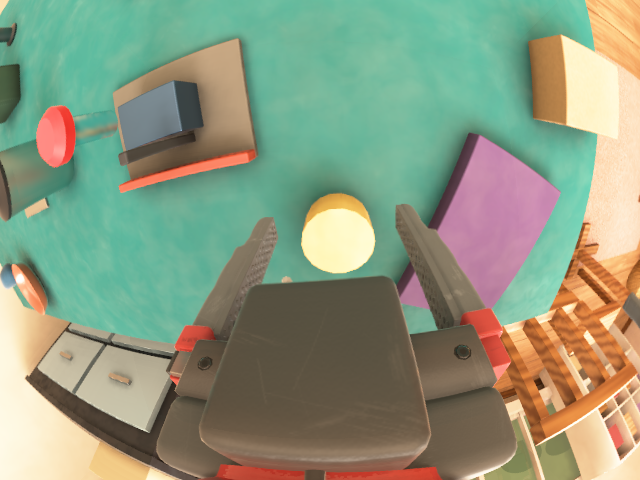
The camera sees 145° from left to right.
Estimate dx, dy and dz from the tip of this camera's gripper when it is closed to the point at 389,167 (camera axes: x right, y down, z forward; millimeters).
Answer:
(62, -63, 83)

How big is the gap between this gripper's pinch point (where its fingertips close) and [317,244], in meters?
0.07

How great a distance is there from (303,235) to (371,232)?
0.208 feet

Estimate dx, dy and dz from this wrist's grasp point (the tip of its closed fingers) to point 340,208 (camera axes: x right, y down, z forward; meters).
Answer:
(0.008, -0.016, 0.055)

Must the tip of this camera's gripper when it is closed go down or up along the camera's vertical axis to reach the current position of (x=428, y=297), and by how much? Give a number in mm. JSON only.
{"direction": "down", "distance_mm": 37}

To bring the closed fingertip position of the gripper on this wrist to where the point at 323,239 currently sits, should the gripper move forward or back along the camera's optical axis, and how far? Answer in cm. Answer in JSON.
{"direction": "forward", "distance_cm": 6.4}

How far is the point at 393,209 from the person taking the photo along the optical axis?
0.27 meters

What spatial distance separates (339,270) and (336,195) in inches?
3.01

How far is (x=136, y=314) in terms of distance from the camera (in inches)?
15.49

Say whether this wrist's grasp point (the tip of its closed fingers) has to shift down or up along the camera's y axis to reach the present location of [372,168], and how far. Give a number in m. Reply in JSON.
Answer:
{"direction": "up", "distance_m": 0.062}

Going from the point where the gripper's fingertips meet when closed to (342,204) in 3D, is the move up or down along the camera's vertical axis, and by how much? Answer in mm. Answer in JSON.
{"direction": "up", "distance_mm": 20}

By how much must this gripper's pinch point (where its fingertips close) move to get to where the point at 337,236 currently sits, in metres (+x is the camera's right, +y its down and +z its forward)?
(0.006, 0.009, 0.062)

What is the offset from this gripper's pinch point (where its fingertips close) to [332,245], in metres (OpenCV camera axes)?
(0.001, 0.017, 0.067)

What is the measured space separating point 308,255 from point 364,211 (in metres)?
0.07

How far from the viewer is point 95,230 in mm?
307

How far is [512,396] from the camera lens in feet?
6.33

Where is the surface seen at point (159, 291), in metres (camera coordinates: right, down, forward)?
(-0.265, 0.085, 0.355)

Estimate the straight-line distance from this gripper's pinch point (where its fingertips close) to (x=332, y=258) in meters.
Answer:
0.08

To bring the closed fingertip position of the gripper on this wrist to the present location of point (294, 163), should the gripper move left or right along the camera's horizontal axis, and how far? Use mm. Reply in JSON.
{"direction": "left", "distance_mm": 37}

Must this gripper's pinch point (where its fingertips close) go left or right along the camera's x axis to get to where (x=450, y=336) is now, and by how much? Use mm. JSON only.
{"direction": "right", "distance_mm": 24}
